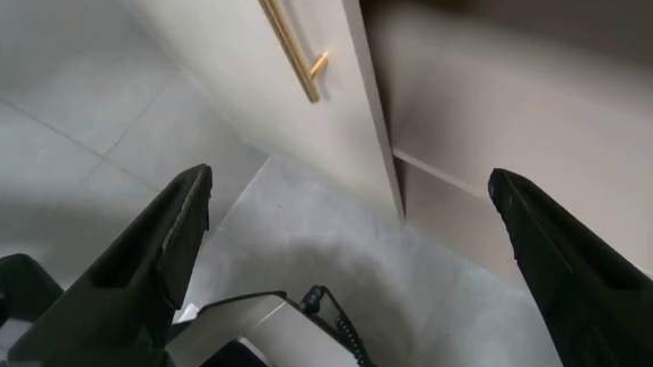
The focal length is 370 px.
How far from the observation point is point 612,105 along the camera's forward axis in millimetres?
404

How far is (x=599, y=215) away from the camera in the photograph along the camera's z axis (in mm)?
368

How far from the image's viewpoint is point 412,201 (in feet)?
2.251

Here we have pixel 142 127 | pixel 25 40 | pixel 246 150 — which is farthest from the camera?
pixel 246 150

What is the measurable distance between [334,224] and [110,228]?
460 mm

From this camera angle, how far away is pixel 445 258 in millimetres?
755

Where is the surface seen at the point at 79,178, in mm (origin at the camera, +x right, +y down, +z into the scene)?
(-401, -7, 596)

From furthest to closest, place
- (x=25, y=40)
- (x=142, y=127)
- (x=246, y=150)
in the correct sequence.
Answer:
(x=246, y=150) → (x=142, y=127) → (x=25, y=40)

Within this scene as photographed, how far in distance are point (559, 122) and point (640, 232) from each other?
0.447 feet

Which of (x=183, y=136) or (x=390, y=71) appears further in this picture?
(x=183, y=136)

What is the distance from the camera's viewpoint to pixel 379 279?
2.595 feet

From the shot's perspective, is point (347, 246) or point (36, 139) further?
point (347, 246)

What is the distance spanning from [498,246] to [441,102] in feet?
0.982

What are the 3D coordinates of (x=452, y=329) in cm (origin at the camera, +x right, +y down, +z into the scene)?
(24.6, 28.5, 71.4)

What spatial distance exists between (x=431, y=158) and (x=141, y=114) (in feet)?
1.524

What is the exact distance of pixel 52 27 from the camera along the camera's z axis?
45.2 cm

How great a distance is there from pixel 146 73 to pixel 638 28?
65.6 centimetres

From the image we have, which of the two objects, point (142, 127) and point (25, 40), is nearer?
point (25, 40)

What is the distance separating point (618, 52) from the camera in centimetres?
42.4

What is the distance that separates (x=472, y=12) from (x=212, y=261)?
2.549 feet

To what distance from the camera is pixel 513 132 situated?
422 millimetres

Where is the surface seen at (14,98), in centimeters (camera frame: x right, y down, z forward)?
(-39.6, -10.8, 46.6)

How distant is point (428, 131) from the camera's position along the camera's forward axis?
17.68 inches
